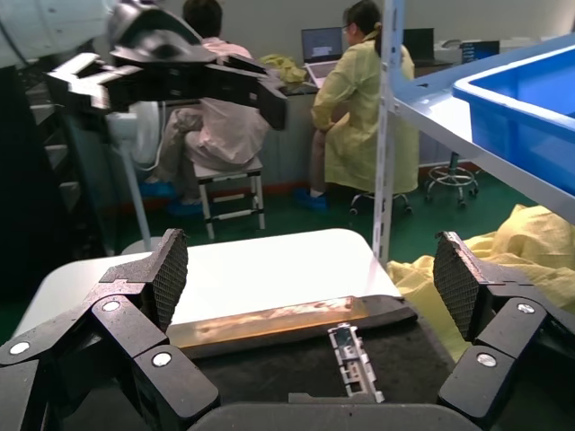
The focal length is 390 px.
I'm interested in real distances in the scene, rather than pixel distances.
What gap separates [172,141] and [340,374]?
82.34 inches

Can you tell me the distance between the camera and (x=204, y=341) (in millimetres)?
499

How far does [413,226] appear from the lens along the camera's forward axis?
231.0cm

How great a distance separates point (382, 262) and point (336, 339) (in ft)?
0.951

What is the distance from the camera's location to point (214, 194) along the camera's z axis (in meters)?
2.493

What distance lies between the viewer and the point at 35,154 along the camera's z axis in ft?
5.212

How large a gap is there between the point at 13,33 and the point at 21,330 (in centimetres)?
41.6

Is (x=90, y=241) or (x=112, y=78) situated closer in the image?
(x=112, y=78)

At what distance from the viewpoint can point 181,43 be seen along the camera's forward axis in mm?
308

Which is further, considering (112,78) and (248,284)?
(248,284)

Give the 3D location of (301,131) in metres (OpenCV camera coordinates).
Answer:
(0.093, -0.568, 2.658)

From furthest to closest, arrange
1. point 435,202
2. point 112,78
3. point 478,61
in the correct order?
point 435,202 > point 478,61 > point 112,78

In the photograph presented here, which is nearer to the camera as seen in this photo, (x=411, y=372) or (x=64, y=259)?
(x=411, y=372)

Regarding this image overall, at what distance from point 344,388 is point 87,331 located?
1.299 ft

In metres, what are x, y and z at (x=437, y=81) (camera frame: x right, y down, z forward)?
(0.232, -0.208, 0.606)

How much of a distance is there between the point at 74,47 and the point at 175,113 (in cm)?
184.1

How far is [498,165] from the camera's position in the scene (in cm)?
36.7

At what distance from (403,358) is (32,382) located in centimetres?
46.3

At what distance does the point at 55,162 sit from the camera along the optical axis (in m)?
1.717

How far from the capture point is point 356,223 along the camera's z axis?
245.1 cm

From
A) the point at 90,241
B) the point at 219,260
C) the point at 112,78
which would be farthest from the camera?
the point at 90,241

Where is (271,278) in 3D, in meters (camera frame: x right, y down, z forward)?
(-0.027, 0.107, 0.659)

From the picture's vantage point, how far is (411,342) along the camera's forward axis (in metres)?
0.496
